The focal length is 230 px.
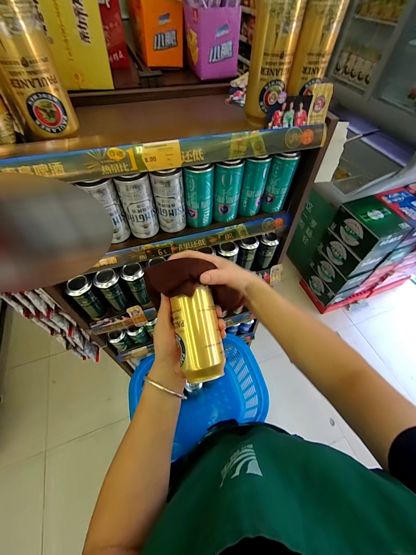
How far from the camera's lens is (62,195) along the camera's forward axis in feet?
1.441

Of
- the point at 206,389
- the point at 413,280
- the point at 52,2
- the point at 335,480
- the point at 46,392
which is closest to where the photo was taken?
the point at 335,480

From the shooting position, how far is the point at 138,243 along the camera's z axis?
1.826 feet

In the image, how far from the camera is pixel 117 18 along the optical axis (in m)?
0.478

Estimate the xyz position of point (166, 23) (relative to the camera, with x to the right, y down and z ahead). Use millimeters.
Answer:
(-92, -559, 474)

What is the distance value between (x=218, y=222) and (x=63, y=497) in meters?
1.634

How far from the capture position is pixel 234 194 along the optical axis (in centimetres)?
50.7

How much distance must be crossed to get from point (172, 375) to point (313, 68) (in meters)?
0.530

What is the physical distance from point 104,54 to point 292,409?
5.451 feet

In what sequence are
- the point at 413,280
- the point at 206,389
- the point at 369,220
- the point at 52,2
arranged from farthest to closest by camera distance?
the point at 413,280, the point at 369,220, the point at 206,389, the point at 52,2

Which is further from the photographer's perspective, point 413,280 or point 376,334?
point 413,280

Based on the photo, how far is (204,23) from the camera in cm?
43.6

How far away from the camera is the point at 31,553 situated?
110.4 cm

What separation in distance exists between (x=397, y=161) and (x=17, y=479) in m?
2.820

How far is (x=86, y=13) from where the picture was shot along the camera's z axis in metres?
0.372

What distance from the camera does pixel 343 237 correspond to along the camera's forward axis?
1267 millimetres

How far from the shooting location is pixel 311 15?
0.976 ft

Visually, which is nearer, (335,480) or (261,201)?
(335,480)

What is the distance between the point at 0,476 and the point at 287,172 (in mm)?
1889

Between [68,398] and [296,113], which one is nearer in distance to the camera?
[296,113]

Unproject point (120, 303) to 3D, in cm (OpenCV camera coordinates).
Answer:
(-26.2, 7.6, 69.2)

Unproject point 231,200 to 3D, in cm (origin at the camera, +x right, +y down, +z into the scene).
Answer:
(5.5, -17.9, 51.3)

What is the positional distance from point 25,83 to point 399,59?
1.730 metres
